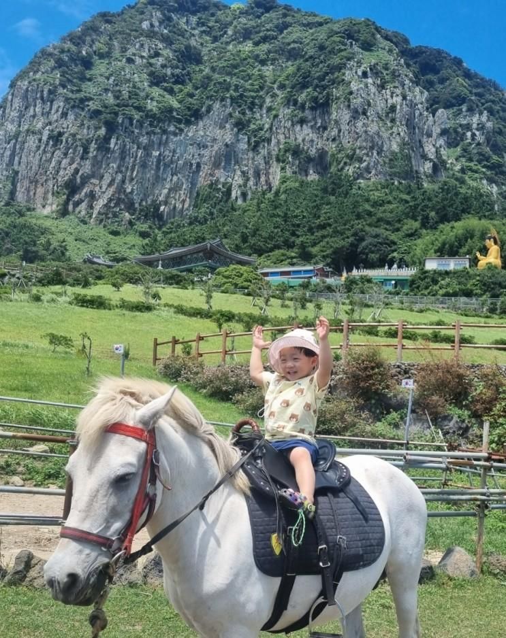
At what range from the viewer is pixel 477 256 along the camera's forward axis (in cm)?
6075

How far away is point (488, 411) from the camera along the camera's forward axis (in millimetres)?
12766

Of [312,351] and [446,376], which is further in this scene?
[446,376]

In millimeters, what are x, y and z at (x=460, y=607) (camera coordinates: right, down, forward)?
(1799, 2503, 4688)

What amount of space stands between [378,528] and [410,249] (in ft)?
239

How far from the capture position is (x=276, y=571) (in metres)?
2.14

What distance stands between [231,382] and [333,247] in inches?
2502

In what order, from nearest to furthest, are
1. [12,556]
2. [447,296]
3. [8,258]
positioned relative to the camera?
[12,556], [447,296], [8,258]

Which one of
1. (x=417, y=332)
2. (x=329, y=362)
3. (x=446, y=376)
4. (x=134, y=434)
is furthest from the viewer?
(x=417, y=332)

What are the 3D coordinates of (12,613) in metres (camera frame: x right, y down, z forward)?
(-1.70, 2.08, 3.83)

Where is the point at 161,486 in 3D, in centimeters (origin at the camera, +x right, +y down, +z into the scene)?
(-34, 63, 202)

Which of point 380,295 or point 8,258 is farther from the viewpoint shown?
point 8,258

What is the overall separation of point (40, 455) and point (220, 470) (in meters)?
6.50

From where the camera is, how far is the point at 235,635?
2.05 m

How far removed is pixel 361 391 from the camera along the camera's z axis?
13.6 metres

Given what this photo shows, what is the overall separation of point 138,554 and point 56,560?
0.38 meters

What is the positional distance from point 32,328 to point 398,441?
16174mm

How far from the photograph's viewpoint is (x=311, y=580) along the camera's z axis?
2271 mm

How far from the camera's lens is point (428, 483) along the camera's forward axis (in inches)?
380

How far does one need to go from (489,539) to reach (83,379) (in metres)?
10.2

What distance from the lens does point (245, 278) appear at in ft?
159

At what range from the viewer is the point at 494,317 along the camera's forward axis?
1346 inches

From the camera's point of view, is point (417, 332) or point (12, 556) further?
point (417, 332)
